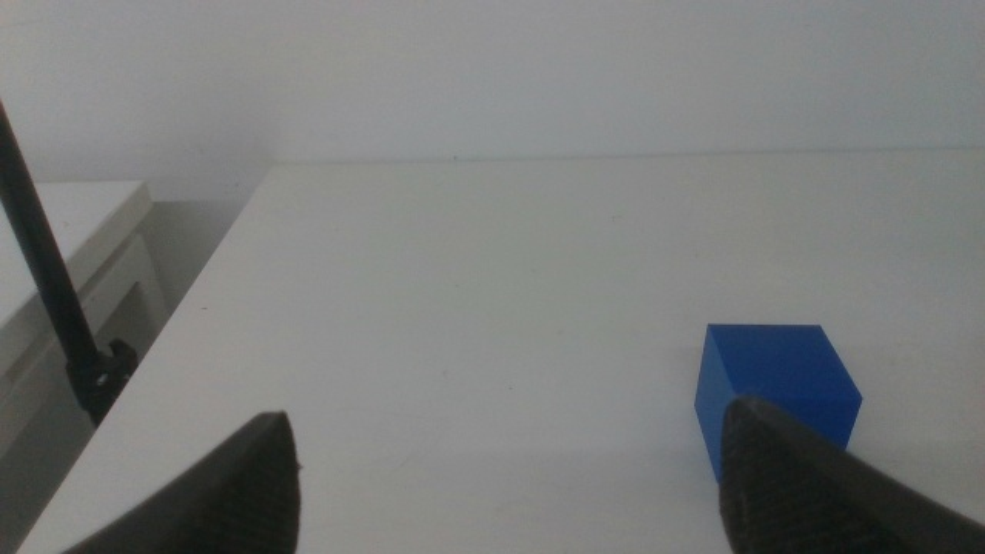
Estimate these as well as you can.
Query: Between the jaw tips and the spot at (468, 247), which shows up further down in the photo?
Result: the jaw tips
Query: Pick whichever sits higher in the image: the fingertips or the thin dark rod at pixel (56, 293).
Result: the thin dark rod at pixel (56, 293)
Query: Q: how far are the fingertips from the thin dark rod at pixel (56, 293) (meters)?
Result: roughly 0.410 m
